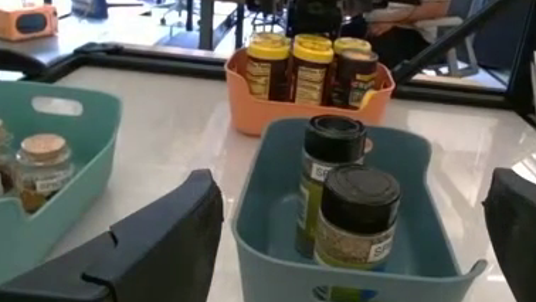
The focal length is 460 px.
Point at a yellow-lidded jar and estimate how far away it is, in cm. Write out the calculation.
Location: (270, 46)
Endpoints: (247, 65), (287, 67)
Apparent size = √((287 - 247)² + (67 - 65)²) = 40 px
Real size ≈ 5.1 cm
Depth = focal length × real size / apparent size = 460 × 5.1 / 40 = 58.6 cm
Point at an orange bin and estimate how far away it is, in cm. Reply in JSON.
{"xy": [254, 112], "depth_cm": 56.4}
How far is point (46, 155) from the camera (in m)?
0.357
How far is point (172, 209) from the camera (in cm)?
8.3
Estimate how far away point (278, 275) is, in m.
0.253
